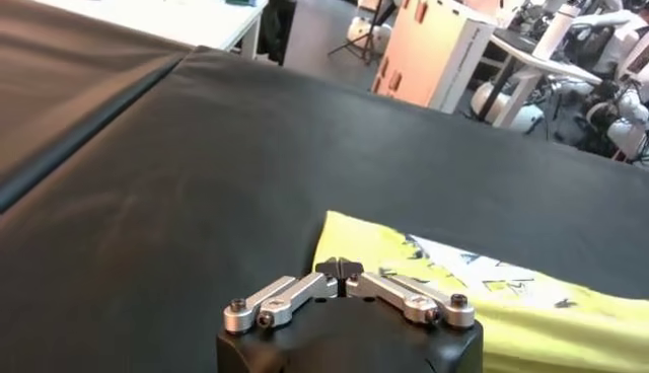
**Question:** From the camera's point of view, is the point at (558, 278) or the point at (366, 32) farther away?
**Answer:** The point at (366, 32)

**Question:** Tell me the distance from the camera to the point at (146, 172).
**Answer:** 0.31 meters

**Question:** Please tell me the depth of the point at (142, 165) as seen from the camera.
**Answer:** 0.31 meters

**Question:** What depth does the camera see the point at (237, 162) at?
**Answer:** 0.35 meters

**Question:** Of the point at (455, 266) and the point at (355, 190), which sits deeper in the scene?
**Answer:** The point at (355, 190)

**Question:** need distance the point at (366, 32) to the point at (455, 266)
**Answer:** 3.76 meters

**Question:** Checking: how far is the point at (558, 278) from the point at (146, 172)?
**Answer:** 0.43 meters

